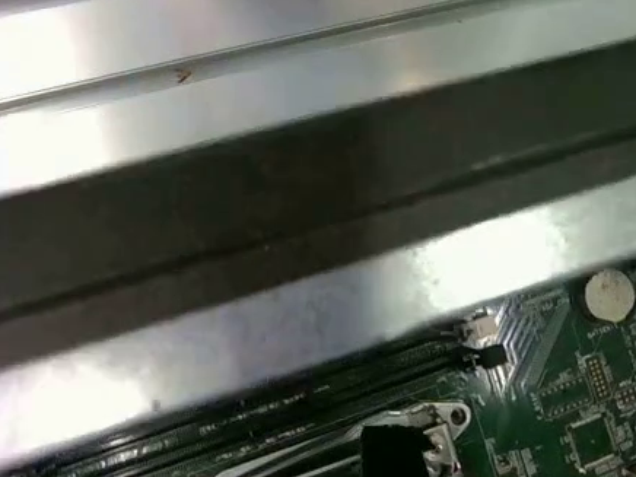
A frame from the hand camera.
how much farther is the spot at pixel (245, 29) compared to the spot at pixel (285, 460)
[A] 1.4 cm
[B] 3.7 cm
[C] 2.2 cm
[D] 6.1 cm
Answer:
B
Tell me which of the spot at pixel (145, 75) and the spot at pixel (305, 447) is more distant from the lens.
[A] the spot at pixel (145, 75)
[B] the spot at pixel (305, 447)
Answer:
A
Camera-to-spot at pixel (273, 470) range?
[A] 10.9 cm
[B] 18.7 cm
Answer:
B
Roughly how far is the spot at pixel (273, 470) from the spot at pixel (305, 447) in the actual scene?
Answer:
1.2 cm
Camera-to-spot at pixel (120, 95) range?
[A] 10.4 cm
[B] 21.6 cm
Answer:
B
